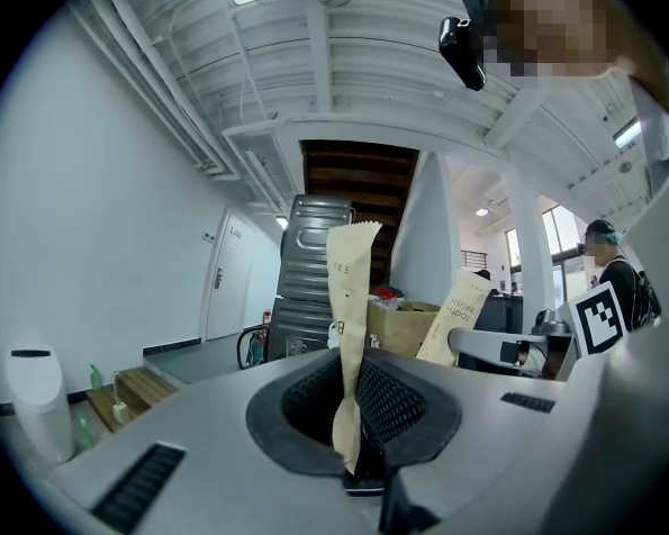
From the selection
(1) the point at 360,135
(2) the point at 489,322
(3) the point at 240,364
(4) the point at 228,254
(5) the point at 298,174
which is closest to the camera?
(2) the point at 489,322

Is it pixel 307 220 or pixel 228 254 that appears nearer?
pixel 307 220

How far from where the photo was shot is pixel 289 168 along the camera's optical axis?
190.5cm

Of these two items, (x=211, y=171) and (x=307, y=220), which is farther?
(x=211, y=171)

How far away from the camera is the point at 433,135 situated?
3.812 ft

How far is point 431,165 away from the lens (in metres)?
1.488

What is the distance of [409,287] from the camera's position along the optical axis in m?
1.944

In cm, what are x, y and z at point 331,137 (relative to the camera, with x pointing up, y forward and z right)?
(127.1, 141.8, -4.9)

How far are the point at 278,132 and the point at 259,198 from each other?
4.910 feet

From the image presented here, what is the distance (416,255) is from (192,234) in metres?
2.777

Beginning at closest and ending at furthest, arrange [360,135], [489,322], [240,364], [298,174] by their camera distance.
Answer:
[489,322] → [360,135] → [240,364] → [298,174]

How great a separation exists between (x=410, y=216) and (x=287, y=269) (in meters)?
1.763

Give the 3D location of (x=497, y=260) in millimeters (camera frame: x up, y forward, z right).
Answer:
(176, 3173, 4052)

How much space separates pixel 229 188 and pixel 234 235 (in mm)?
777

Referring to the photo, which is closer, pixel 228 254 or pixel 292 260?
pixel 292 260

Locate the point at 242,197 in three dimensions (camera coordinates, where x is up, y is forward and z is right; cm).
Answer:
(122.6, 267.6, -163.0)

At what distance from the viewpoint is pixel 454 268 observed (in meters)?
1.130

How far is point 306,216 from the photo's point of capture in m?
1.306

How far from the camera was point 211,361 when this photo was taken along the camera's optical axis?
1.632 metres

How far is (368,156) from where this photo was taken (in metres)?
1.627

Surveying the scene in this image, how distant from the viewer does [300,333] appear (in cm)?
115.1

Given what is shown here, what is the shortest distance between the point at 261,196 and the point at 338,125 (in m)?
1.786

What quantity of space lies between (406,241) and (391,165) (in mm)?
1030
